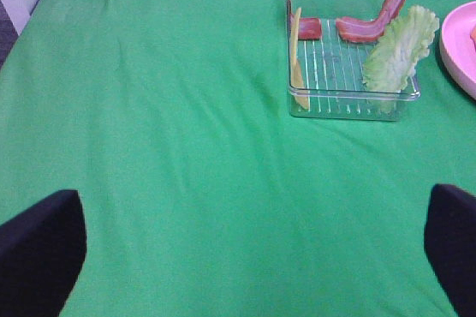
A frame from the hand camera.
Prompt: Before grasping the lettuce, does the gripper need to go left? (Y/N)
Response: N.

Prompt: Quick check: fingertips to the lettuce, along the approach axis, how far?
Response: Something like 35 cm.

